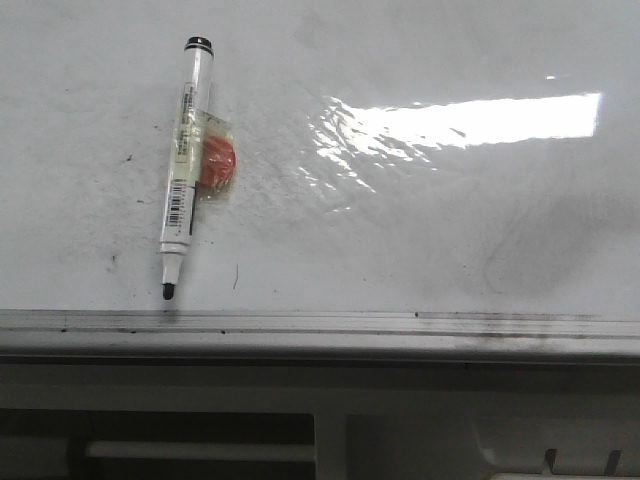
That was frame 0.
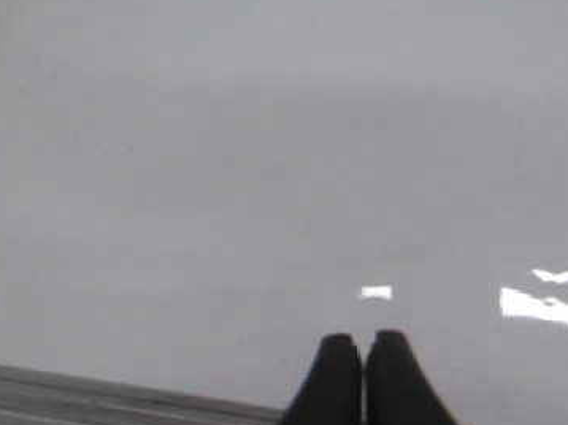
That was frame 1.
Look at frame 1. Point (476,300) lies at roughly 5.8 inches from the camera.
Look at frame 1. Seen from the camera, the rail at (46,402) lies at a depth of 6.4 inches.
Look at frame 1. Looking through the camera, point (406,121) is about 6.0 inches away.
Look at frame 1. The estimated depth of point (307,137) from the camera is 6.1 inches.
